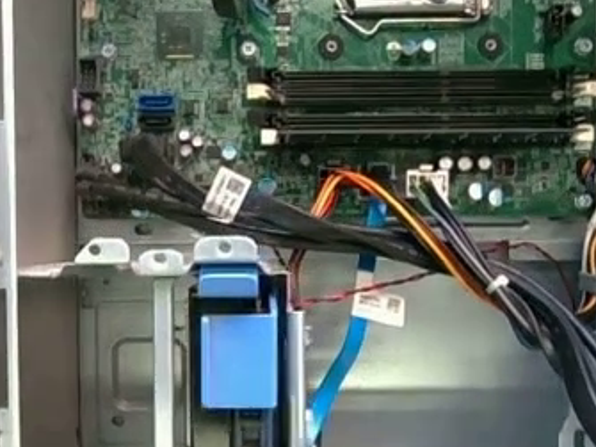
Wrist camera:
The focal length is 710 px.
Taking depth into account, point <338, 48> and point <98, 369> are 19 centimeters apart.
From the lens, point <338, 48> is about 34 centimeters away.
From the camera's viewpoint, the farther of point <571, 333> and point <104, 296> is point <104, 296>.
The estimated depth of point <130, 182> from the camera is 32 centimeters.
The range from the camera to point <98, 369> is 34 centimeters.
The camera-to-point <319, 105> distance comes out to 33 centimeters.
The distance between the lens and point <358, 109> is 33 centimeters.
